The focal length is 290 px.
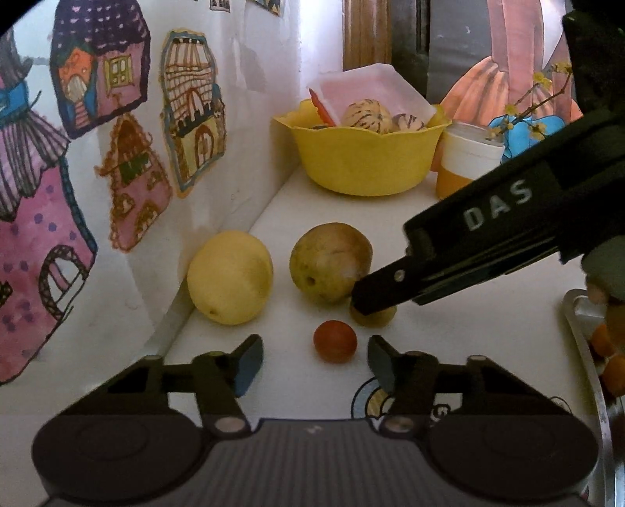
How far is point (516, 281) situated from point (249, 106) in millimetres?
295

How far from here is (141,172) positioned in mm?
110

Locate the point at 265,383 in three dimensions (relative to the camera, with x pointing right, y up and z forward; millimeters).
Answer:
(-27, -63, 150)

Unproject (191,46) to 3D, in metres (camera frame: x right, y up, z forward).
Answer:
(-0.075, 0.136, 0.126)

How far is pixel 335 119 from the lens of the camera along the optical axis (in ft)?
0.85

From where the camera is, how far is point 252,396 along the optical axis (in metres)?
0.14

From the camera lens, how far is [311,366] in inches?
6.31

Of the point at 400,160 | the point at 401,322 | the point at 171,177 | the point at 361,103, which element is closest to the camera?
the point at 171,177

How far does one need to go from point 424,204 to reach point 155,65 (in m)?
0.31

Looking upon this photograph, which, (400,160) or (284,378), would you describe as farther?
(400,160)

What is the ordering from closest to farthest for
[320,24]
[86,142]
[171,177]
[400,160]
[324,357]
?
[86,142]
[171,177]
[324,357]
[400,160]
[320,24]

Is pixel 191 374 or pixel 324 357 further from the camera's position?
pixel 324 357

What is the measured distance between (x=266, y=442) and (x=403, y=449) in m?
0.03

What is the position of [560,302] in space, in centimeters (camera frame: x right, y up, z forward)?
(22.6, -3.0, 19.3)

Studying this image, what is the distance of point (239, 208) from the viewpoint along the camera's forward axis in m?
0.25

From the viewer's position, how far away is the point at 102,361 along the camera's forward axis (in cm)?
9.6

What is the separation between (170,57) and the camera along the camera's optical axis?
0.357 ft

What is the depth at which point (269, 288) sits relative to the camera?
0.18 m

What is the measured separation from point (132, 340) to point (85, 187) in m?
0.07

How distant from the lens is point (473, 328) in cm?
17.9

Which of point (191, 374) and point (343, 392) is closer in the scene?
point (191, 374)

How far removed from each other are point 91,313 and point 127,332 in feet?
0.08

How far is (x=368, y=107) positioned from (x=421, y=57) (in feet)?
1.43
